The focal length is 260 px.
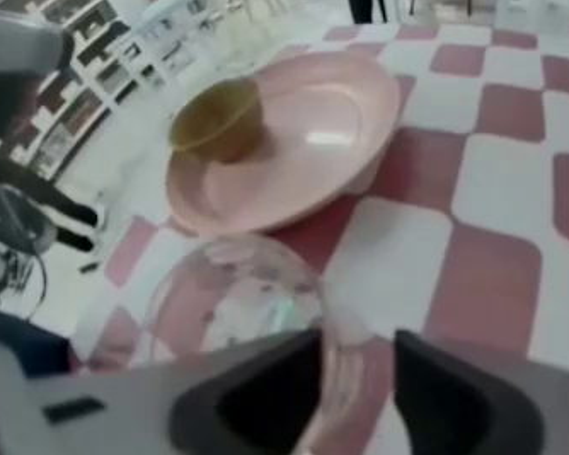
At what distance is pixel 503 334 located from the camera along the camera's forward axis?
10.5 cm

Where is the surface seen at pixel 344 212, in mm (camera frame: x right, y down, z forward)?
(46, -12, 192)

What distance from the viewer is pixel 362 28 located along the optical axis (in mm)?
336

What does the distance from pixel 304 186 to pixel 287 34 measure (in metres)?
2.714

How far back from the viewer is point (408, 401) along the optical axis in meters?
0.078

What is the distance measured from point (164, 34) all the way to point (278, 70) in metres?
2.319

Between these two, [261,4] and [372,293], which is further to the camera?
[261,4]

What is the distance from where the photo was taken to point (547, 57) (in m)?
0.157

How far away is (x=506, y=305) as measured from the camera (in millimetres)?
110

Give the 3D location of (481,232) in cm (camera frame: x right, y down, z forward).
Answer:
(12.8, 0.6, 13.5)

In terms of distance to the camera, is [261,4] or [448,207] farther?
[261,4]

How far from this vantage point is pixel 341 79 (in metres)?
0.261

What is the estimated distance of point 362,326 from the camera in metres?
0.149

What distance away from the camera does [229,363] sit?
78 mm

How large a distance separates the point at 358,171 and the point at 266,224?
0.071 metres

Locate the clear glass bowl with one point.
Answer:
(220, 299)

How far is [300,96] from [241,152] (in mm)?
105

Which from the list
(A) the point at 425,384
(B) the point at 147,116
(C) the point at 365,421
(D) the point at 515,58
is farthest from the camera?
(B) the point at 147,116
